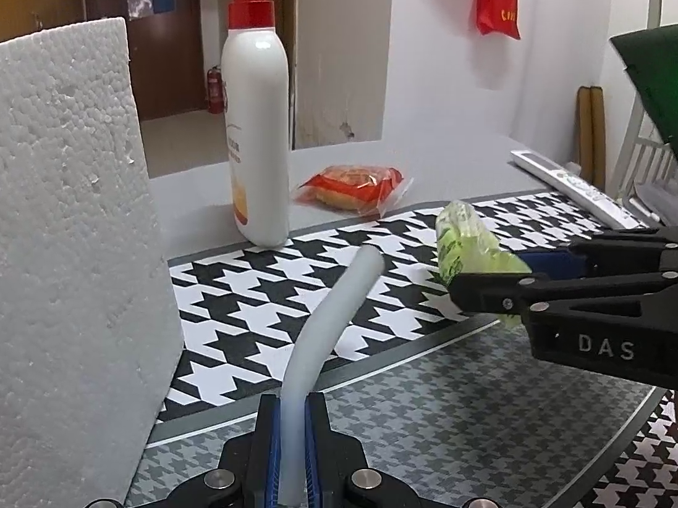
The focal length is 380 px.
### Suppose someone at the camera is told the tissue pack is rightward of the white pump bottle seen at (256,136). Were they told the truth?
yes

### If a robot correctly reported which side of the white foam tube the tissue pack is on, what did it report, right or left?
right

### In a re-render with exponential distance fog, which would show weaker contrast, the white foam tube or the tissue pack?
the tissue pack

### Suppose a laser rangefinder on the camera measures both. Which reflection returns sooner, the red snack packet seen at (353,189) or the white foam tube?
the white foam tube

